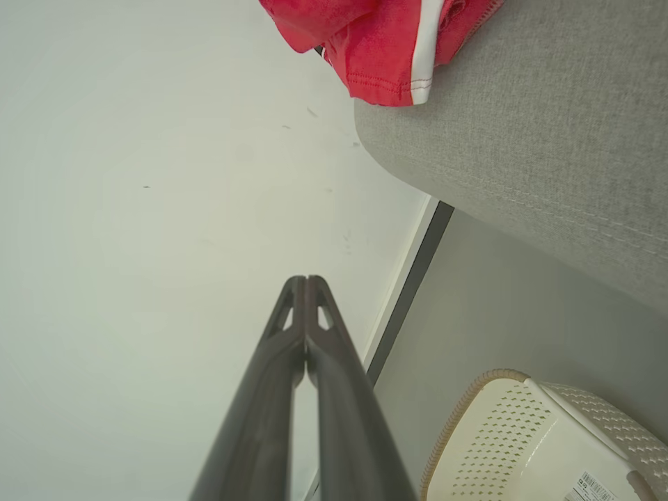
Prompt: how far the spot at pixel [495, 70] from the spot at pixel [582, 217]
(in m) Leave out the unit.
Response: 0.098

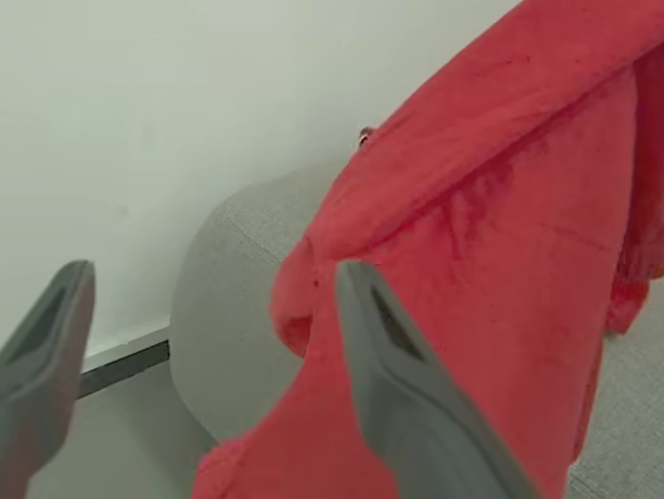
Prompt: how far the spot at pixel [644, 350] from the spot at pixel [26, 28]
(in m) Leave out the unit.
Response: 0.553

